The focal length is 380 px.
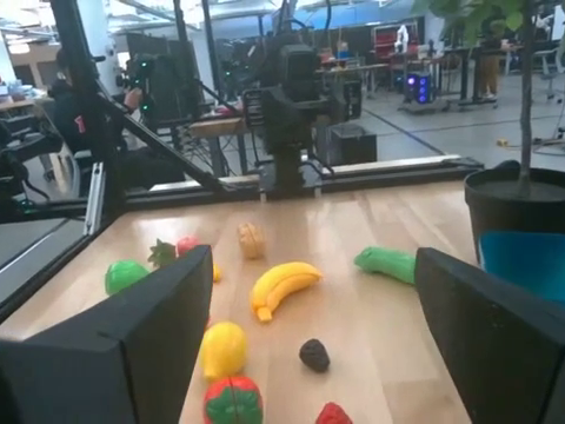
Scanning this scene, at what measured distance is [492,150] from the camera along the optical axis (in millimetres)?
3501

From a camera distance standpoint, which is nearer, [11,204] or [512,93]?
[11,204]

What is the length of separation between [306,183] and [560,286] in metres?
0.465

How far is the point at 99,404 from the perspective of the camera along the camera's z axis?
1.99 inches

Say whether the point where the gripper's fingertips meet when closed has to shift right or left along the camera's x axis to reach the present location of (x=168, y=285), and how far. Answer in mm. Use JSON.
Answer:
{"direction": "left", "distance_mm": 32}

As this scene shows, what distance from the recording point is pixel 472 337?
0.268 feet

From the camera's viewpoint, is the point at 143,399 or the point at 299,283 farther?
the point at 299,283

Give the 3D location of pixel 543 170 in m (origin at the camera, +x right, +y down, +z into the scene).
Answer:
(0.311, -0.050, 0.455)

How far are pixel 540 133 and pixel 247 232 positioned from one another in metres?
4.309

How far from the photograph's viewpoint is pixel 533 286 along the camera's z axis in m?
0.389

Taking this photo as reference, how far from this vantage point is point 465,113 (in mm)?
4861

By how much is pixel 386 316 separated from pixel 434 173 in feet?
1.480

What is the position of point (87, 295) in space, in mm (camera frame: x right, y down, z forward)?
(-254, 108, 494)

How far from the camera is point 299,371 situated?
333 mm

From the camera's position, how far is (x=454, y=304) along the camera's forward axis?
0.088 m

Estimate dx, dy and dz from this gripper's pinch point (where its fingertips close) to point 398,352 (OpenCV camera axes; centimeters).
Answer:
(9.5, 10.8, 23.4)

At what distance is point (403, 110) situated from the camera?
500.2cm

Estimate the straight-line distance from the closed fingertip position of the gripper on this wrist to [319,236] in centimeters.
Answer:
48.1

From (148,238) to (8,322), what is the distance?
24.0cm

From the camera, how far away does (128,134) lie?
771 millimetres

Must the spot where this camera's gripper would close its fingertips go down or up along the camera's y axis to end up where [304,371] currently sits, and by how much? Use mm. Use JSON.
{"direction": "down", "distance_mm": 121}

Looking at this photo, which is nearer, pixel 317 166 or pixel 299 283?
pixel 299 283

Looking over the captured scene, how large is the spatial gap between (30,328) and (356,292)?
37.8 cm

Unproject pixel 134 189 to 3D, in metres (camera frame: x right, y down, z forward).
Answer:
(-0.320, -0.050, 0.821)

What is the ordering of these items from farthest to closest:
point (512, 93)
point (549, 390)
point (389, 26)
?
point (512, 93)
point (389, 26)
point (549, 390)

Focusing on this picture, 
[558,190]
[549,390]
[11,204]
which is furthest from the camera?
[11,204]
